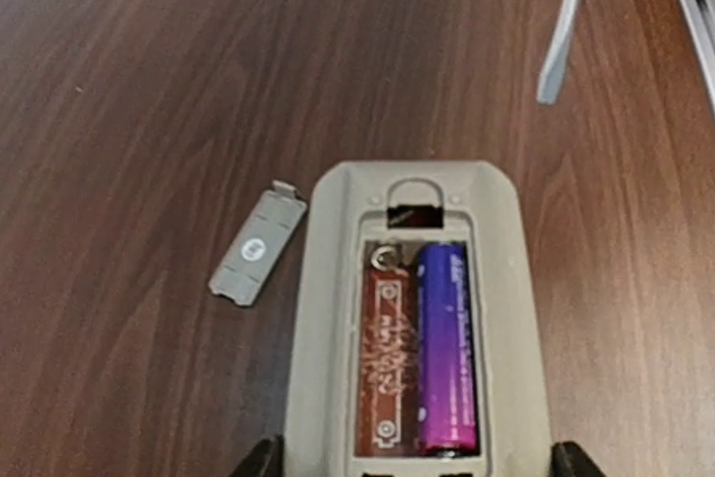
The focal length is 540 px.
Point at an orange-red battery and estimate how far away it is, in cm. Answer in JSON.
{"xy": [387, 394], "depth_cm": 9.1}
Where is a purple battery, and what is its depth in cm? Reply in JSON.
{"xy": [447, 390], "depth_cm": 8.9}
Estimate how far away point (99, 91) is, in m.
0.321
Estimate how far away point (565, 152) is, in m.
0.253
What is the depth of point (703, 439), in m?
0.172
